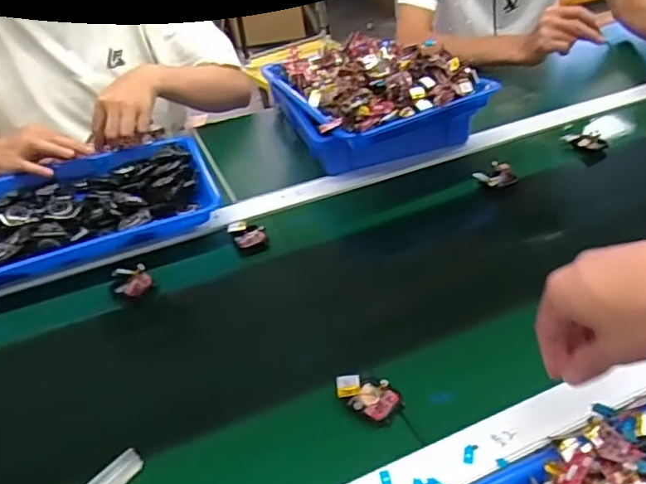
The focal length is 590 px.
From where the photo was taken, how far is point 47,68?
953 mm

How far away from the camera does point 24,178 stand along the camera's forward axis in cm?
80.9

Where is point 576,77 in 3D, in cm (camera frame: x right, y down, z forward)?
(57.2, -37.1, 129.3)

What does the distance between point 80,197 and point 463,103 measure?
49.8 centimetres

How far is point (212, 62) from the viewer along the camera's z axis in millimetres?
1009

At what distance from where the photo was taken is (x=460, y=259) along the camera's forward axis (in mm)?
1220

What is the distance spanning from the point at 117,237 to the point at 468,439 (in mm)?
451

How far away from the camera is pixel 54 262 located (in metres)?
0.685

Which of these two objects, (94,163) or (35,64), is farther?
(35,64)

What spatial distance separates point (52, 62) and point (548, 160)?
916mm

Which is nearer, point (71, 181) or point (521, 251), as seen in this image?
point (71, 181)

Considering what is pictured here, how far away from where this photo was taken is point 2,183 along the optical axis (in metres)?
0.807

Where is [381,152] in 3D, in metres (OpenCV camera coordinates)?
(0.078, -0.120, 0.783)

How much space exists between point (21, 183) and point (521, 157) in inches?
35.29

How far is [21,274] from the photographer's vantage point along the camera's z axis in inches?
26.75

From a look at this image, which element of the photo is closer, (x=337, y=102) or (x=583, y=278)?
(x=583, y=278)

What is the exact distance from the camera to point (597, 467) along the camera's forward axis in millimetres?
373

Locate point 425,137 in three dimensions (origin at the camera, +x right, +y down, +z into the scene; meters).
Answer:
(0.142, -0.144, 0.803)

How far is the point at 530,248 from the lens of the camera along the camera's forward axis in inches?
48.68

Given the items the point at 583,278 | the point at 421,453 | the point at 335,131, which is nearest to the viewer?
the point at 583,278

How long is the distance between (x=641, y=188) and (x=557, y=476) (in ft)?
3.455

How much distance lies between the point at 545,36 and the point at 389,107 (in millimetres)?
390

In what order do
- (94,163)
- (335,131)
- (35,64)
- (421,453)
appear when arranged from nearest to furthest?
(421,453)
(335,131)
(94,163)
(35,64)
